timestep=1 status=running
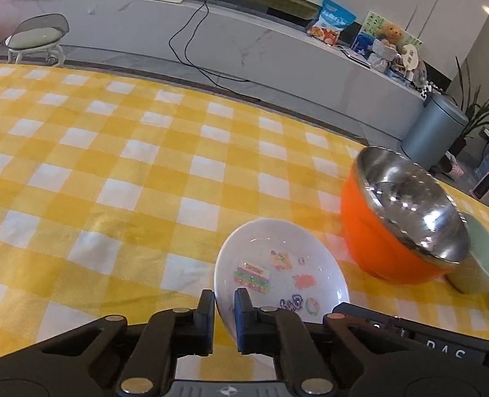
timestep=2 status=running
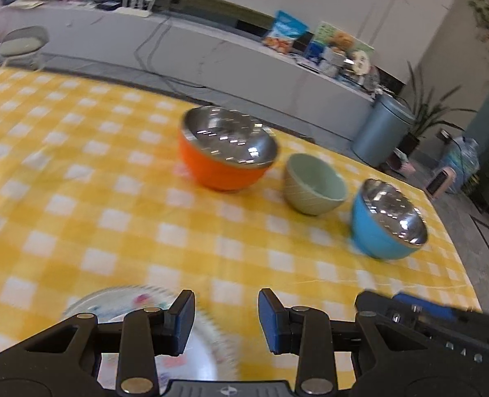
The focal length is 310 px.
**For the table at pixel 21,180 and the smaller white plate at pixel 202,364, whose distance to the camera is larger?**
the table

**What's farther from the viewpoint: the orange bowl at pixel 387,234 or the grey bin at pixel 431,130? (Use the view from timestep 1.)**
the grey bin

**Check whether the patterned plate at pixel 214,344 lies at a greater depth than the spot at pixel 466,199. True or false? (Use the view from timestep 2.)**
false

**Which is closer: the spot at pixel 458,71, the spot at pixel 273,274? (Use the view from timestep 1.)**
the spot at pixel 273,274

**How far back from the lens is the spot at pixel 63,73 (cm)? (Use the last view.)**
130.0 centimeters

